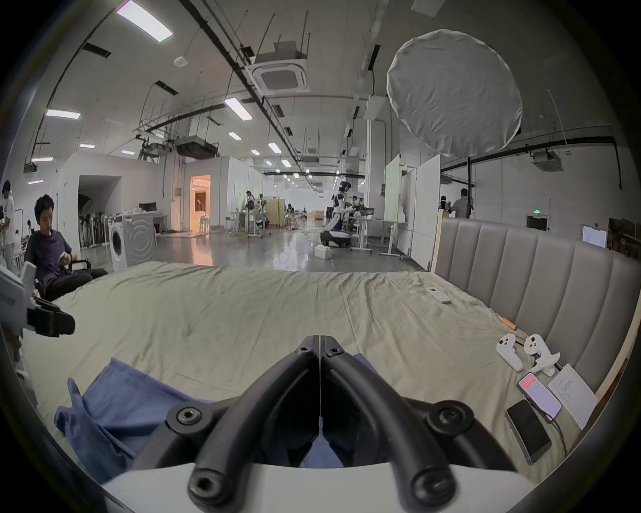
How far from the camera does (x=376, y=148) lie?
523.3 cm

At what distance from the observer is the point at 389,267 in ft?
9.532

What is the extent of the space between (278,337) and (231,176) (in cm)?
749.1

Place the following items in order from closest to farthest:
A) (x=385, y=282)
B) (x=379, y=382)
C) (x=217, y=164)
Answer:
(x=379, y=382) < (x=385, y=282) < (x=217, y=164)

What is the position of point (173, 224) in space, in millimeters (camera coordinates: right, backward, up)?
(-5605, -5710, 1207)

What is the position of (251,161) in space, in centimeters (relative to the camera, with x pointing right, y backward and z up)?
(-294.5, -702.7, 404.3)

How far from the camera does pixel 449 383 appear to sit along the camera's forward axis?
0.931 feet

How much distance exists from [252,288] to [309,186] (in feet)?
23.340

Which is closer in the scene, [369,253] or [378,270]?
[378,270]

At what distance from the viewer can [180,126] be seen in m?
4.649

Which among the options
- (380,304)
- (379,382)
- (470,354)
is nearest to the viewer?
(379,382)

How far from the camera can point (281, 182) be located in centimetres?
719.5

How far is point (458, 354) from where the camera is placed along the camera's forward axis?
1.198ft

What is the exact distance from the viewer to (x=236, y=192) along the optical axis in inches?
266.36

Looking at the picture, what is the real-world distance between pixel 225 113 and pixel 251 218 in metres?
4.100

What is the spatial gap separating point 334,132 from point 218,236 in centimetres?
572.8

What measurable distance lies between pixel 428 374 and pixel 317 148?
8.421 meters

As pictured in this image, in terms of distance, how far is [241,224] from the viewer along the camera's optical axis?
21.109 ft

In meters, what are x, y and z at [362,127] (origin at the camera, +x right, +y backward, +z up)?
(1.501, -5.729, 4.661)

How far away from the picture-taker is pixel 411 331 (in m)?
0.490

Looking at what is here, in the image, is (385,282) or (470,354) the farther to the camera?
(385,282)

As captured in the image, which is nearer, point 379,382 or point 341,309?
point 379,382

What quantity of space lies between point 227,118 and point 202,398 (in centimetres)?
791.9
